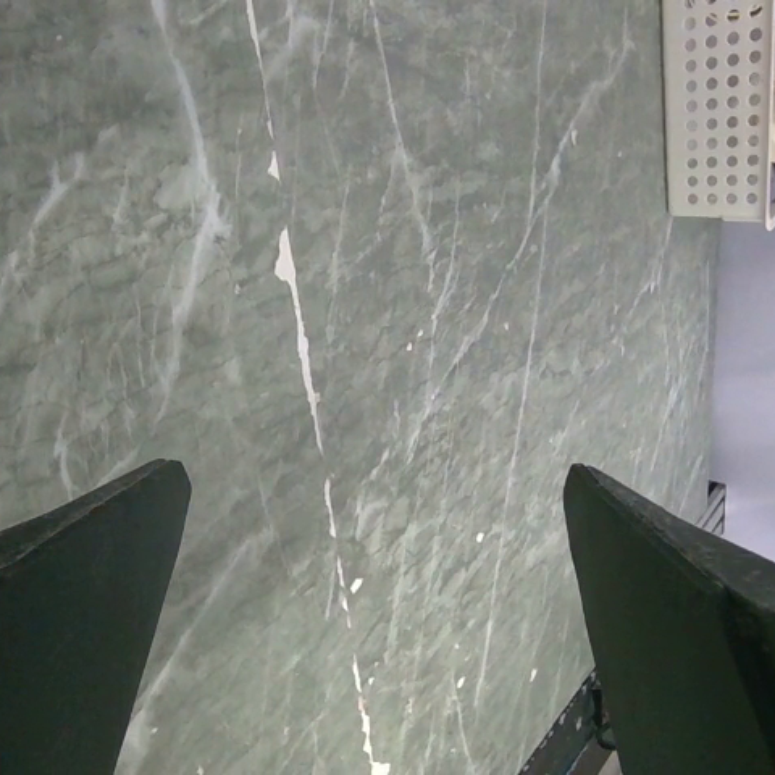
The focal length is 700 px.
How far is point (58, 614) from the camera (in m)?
0.096
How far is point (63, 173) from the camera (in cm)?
21.2
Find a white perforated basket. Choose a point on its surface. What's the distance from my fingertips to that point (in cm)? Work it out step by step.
Where the fingertips would meet: at (371, 473), depth ≈ 14.9 cm
White perforated basket: at (717, 31), depth ≈ 51.6 cm
Ahead = object depth - fingertip depth = 51.6 - 14.9 = 36.7 cm
Right of the fingertips ≈ 24.3 cm
Down from the fingertips ≈ -28.7 cm
Straight-line distance = sqrt(ahead^2 + right^2 + down^2) = sqrt(36.7^2 + 24.3^2 + (-28.7)^2) = 52.5 cm
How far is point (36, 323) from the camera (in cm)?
21.2
